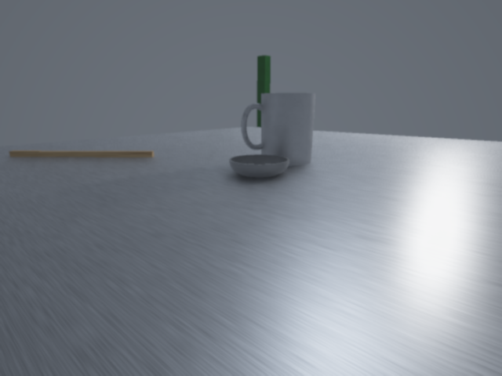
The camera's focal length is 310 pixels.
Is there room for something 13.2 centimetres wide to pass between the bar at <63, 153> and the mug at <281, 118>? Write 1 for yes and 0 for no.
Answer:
1
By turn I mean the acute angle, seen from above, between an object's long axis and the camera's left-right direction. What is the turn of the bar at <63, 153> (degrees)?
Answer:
Around 1 deg
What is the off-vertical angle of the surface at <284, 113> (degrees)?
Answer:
Around 1 deg
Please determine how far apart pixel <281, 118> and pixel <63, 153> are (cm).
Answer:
Around 44.7 centimetres
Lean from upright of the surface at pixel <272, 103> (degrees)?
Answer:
Around 0 deg
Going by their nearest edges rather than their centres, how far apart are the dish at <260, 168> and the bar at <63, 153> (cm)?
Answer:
Around 21.1 centimetres
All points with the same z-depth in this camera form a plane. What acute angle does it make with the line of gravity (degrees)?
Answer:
Around 15 deg
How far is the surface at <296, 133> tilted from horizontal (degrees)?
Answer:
Around 89 deg
